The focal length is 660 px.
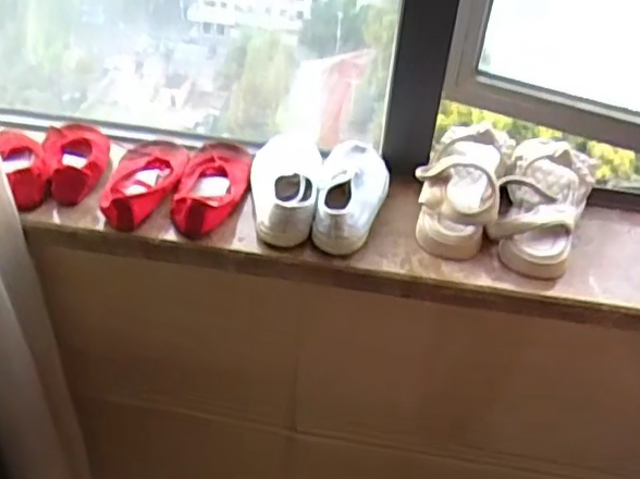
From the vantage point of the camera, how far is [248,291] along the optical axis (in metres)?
0.731

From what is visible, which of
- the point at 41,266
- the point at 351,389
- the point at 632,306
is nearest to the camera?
the point at 632,306

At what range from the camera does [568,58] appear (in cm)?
124.1

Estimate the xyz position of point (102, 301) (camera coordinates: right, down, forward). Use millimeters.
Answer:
(-261, 74, 791)

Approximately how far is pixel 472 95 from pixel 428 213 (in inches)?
10.18

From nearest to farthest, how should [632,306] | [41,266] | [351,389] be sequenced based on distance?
1. [632,306]
2. [41,266]
3. [351,389]

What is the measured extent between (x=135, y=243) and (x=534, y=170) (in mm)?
461

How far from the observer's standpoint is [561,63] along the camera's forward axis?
124.0cm

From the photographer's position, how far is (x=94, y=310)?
80.6cm

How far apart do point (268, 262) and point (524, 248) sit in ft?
0.879

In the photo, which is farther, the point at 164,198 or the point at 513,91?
the point at 513,91

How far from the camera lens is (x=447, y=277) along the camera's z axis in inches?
26.89

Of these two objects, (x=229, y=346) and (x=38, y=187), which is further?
(x=229, y=346)

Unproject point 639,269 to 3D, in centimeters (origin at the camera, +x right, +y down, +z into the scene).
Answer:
(34.8, 3.3, 71.7)

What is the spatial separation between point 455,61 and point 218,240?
0.552 m

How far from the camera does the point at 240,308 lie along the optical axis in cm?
75.8

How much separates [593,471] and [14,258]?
752 millimetres

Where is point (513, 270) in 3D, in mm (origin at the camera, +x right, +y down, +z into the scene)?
(203, 33, 691)

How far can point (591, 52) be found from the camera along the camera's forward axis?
4.108 ft

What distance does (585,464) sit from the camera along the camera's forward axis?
0.848 meters

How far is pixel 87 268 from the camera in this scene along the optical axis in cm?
74.7

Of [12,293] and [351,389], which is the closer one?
[12,293]

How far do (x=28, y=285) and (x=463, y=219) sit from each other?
48.7 cm
